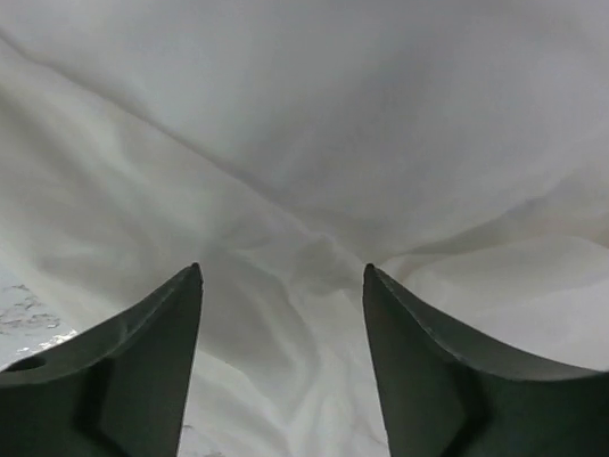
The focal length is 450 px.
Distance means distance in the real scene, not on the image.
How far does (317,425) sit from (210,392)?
65 mm

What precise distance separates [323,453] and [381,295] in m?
0.17

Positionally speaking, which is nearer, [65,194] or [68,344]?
[68,344]

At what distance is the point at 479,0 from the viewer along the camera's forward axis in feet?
0.43

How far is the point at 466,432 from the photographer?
69mm

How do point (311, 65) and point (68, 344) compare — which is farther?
point (311, 65)

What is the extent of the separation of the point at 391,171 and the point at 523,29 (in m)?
0.06

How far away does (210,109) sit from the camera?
5.25 inches

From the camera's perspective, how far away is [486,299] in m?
0.20

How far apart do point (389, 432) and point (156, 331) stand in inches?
2.64

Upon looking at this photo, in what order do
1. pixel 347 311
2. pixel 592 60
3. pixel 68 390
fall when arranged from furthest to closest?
pixel 347 311 > pixel 592 60 > pixel 68 390

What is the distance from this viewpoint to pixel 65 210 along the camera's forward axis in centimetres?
14.2

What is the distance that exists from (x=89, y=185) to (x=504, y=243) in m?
0.16

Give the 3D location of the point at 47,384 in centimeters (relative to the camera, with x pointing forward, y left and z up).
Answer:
(5.5, 3.3, -2.0)

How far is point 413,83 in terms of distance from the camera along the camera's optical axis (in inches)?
5.59

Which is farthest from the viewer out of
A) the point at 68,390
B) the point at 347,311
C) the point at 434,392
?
the point at 347,311

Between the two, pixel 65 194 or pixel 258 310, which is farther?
pixel 258 310

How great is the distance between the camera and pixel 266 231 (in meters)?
0.16

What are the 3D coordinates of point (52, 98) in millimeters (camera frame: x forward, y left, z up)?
(122, 72, 37)

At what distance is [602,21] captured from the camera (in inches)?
5.64

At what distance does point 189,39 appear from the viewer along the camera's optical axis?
0.396 ft

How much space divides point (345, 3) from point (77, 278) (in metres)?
0.13

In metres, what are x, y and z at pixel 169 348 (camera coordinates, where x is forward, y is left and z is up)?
(0.109, 0.034, -0.030)
